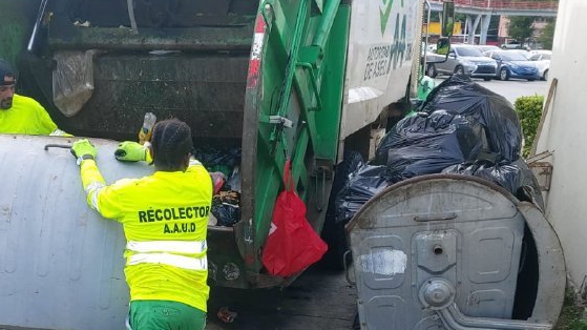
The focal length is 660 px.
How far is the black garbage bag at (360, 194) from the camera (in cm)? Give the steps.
Edge pixels: (335, 215), (387, 168)
Real span ≈ 35.8 cm
Span in the image = √((387 − 335)² + (215 − 168)²) = 70 px
Depth = focal length × real span / span in the image = 660 × 35.8 / 70 = 337.5 cm
